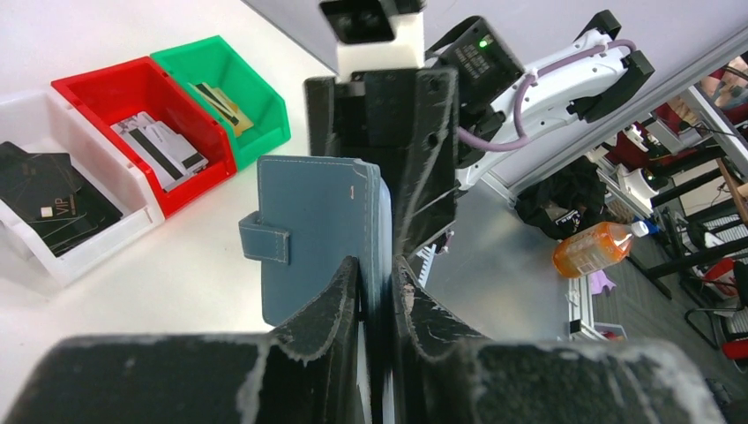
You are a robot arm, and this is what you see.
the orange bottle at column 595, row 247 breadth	9.0 centimeters
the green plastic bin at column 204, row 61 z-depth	57.0 centimeters
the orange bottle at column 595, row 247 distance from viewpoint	84.0 centimeters
